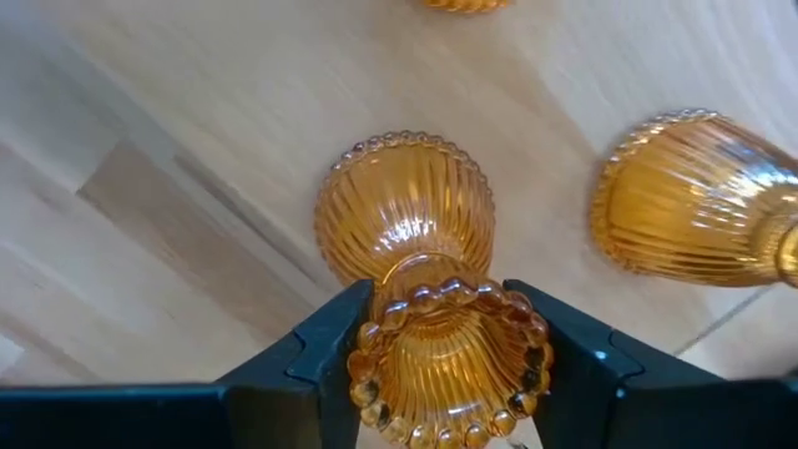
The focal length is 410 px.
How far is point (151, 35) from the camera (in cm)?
12.9
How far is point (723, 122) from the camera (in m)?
0.141
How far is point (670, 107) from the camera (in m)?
0.153
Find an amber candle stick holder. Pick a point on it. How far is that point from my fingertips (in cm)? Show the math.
Where the fingertips would meet: pixel (444, 294), depth ~ 10.9 cm
Amber candle stick holder: pixel (693, 213), depth ~ 13.1 cm
Forward = object depth - fingertip depth = 13.1 - 10.9 = 2.2 cm
Right of the fingertips ~ 8.4 cm
Down from the fingertips ~ -2.2 cm
Straight-line distance = sqrt(forward**2 + right**2 + down**2) = sqrt(2.2**2 + 8.4**2 + (-2.2)**2) = 9.0 cm
